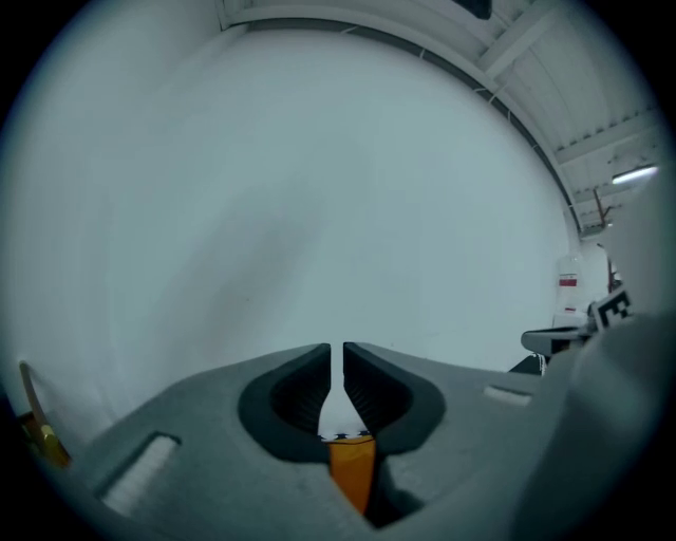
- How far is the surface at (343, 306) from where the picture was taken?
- 35.8 cm
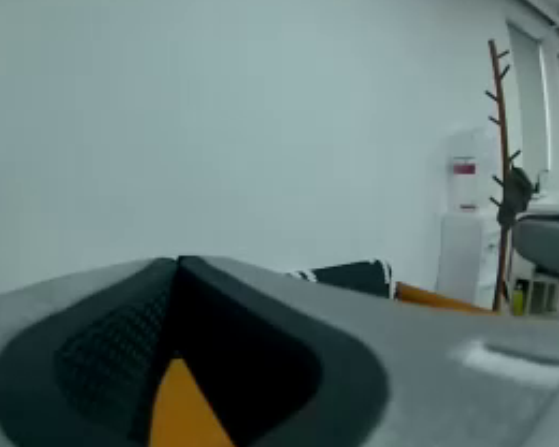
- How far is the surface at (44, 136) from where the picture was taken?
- 91.2 cm
